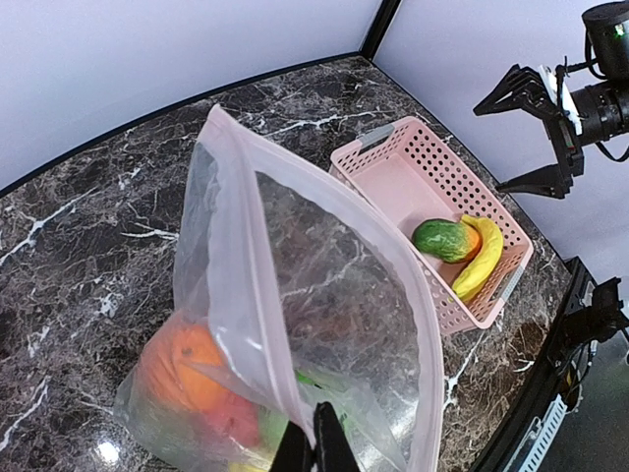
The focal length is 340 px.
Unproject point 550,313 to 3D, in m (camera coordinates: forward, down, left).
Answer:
(0.506, 0.142, -0.458)

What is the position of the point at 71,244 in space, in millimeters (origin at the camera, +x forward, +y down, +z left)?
(360, 9, 301)

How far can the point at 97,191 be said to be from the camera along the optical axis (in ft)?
1.320

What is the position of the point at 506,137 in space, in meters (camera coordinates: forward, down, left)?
(0.632, -0.221, -0.442)

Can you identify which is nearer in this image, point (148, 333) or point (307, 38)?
point (148, 333)

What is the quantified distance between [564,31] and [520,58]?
0.116 m

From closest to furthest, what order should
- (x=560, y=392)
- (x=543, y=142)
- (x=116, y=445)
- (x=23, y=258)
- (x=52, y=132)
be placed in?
1. (x=116, y=445)
2. (x=23, y=258)
3. (x=52, y=132)
4. (x=560, y=392)
5. (x=543, y=142)

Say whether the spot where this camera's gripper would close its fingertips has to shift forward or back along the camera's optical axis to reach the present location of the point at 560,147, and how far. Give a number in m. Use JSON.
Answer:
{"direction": "forward", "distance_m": 0.151}

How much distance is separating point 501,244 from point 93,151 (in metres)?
0.626

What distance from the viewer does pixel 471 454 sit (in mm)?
355

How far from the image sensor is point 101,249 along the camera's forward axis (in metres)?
0.369

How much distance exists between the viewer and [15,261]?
32.5 centimetres

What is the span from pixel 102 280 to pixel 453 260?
47.2 cm

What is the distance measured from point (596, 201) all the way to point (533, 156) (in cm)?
17.4

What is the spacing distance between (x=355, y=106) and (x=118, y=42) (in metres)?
0.436

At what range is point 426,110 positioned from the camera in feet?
2.229

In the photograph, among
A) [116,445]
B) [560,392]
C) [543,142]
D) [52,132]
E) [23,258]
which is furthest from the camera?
[543,142]

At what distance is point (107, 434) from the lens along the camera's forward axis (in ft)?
0.906

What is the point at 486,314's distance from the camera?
0.372m

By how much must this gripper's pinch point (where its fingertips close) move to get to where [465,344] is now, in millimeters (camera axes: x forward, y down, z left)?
(341, 100, -227)

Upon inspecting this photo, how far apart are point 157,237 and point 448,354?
1.369 feet

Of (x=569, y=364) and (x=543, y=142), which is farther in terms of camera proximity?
(x=543, y=142)

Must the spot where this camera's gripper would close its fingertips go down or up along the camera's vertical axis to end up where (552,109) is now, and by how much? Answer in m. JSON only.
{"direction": "up", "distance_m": 0.158}

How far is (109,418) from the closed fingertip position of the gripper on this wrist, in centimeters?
32.1

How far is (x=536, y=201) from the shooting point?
64.5 cm

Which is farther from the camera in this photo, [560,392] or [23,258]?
[560,392]

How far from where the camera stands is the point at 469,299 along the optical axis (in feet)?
1.464
